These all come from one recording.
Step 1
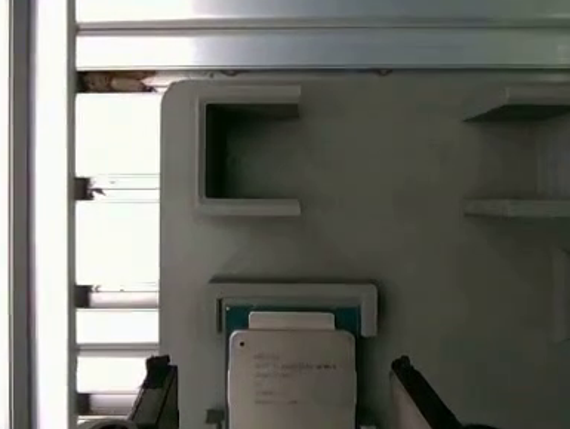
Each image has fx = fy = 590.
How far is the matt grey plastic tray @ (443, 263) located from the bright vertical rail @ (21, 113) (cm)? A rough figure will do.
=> 16 cm.
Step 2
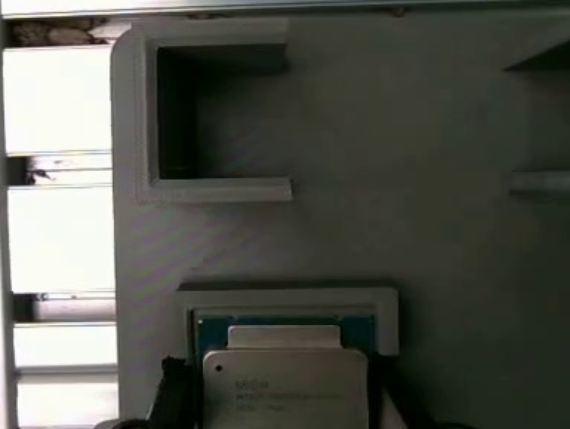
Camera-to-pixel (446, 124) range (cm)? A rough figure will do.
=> 16 cm.
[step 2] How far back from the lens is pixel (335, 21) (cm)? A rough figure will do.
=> 16 cm.
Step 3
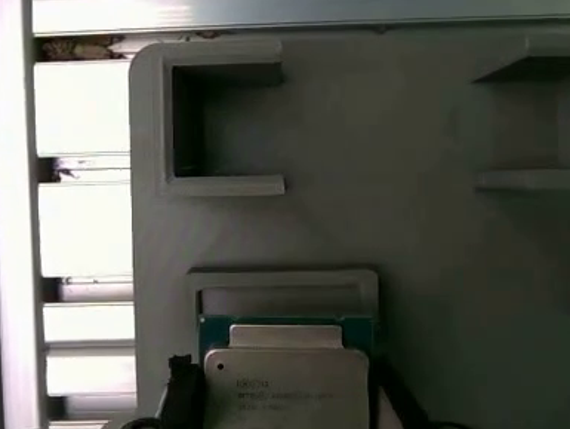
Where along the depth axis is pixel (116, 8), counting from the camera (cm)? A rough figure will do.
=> 19 cm.
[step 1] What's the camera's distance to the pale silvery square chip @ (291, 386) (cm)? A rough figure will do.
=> 20 cm.
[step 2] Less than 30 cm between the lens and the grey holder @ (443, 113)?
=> Yes.
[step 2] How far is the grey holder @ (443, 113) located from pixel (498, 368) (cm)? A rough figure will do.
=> 7 cm.
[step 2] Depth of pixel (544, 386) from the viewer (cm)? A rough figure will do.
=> 17 cm.
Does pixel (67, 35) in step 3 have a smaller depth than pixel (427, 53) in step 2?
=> No.
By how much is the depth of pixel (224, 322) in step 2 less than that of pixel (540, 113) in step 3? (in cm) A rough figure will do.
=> 3 cm.
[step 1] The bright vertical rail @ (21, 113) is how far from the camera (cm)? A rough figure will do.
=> 21 cm.
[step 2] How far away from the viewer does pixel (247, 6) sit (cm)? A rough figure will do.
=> 16 cm.
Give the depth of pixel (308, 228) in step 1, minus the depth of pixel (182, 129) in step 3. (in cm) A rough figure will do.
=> 5 cm.
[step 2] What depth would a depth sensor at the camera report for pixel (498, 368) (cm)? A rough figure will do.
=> 17 cm.
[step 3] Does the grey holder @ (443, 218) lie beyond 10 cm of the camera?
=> Yes.
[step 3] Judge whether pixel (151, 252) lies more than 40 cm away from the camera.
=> No.
